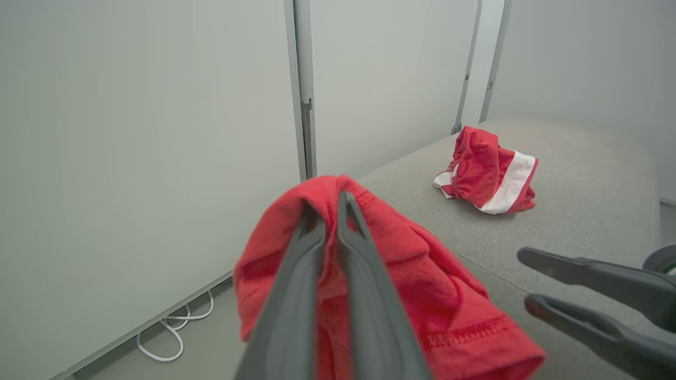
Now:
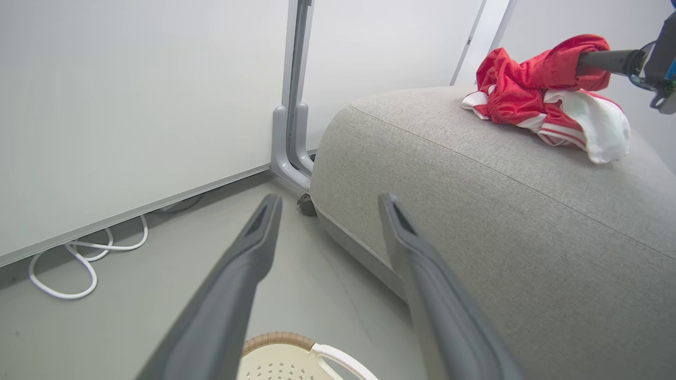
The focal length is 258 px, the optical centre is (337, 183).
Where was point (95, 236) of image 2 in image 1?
[179, 310]
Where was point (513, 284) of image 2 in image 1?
hidden
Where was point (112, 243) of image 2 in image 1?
[189, 314]
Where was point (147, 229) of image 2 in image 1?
[212, 299]
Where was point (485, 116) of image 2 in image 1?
[449, 195]
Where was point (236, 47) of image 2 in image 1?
[261, 158]
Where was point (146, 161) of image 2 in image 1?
[208, 252]
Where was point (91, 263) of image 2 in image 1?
[177, 331]
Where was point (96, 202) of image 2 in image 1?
[178, 288]
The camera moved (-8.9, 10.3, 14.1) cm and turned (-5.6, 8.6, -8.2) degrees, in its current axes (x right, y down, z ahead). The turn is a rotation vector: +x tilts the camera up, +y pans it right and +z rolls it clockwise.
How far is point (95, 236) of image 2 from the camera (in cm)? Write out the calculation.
Same point in image 1: (179, 310)
Lens distortion: too large to triangulate
Depth by eye ≈ 50.9 cm
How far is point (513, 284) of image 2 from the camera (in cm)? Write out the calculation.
Same point in image 1: hidden, so can't triangulate
Depth by eye ≈ 29.9 cm
